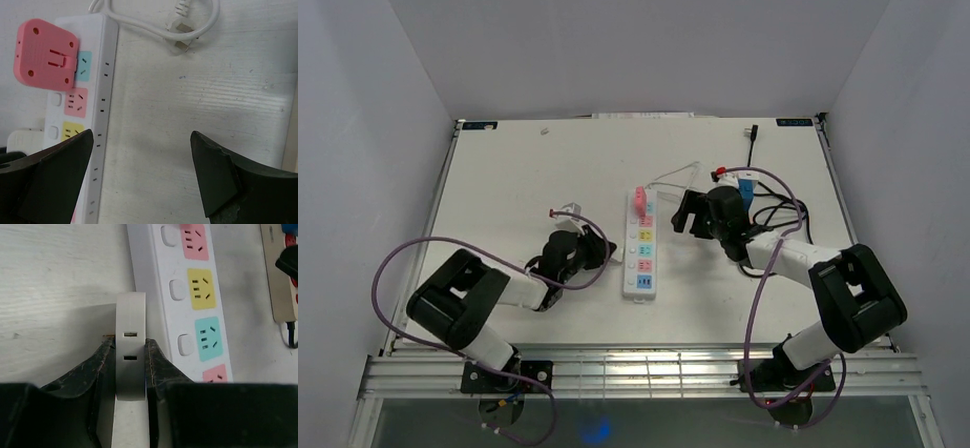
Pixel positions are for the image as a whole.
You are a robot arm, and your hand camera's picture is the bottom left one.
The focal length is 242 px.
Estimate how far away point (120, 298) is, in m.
0.137
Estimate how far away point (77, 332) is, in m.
0.163
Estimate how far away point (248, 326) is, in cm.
30.9
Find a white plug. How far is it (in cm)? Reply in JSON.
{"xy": [131, 314], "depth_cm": 13.5}
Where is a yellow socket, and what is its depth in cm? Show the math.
Pixel: (201, 288)
Edge pixels: (199, 268), (205, 309)
Size in pixels = √((205 - 199)² + (309 - 268)²) = 41 px
Real size ≈ 3.4 cm
Depth = focal length · real size / size in pixels = 242 · 3.4 / 41 = 20.1 cm
